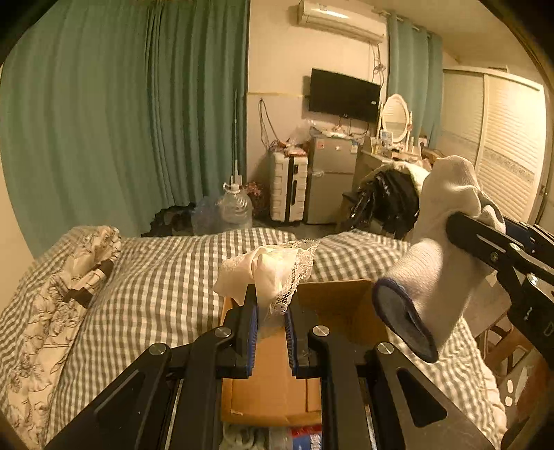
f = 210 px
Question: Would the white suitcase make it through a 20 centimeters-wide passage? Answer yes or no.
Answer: No

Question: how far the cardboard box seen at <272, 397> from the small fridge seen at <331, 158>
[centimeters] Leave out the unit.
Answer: 171

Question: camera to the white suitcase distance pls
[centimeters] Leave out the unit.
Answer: 160

